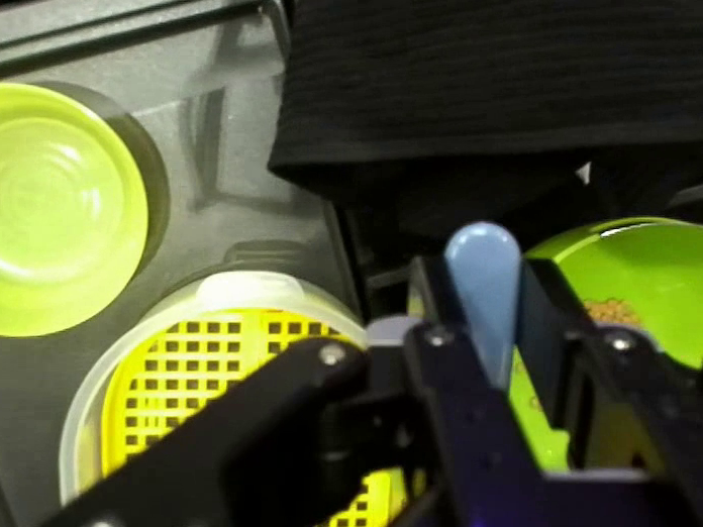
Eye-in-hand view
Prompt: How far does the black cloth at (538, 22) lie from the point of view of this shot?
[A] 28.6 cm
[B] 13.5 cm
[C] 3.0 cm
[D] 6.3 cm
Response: A

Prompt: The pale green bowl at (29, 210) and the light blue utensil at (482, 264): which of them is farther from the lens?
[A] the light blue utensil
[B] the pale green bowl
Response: B

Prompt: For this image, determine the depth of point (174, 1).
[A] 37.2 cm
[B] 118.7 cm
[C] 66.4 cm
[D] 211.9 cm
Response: A

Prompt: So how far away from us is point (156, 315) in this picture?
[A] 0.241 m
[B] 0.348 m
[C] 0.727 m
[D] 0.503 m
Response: B

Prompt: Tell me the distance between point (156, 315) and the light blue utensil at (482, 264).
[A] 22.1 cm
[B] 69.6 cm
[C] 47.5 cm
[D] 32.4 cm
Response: A

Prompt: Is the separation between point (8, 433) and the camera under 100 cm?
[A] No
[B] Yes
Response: B

